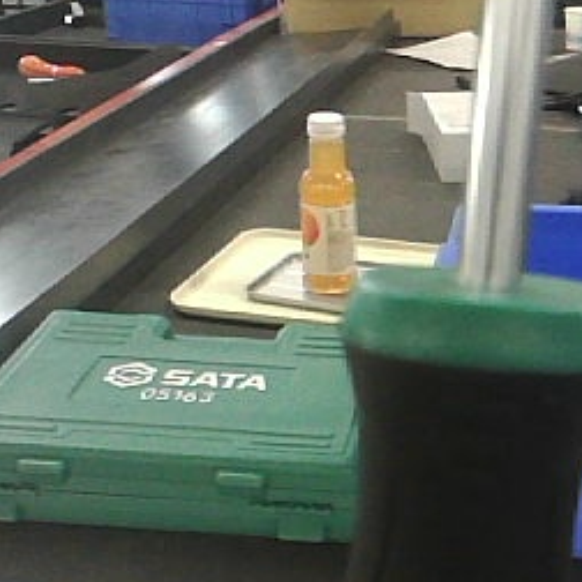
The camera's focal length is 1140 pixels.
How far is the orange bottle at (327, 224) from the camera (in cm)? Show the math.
True size ≈ 20.1 cm
Edge pixels: (323, 111), (331, 296)
Apparent size = sqrt((331 - 323)^2 + (296 - 111)^2) = 185 px
Distance from the camera = focal length * true size / apparent size = 1140 * 20.1 / 185 = 123.9 cm
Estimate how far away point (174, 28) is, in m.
2.999
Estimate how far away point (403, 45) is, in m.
2.570
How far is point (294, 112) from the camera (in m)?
1.853
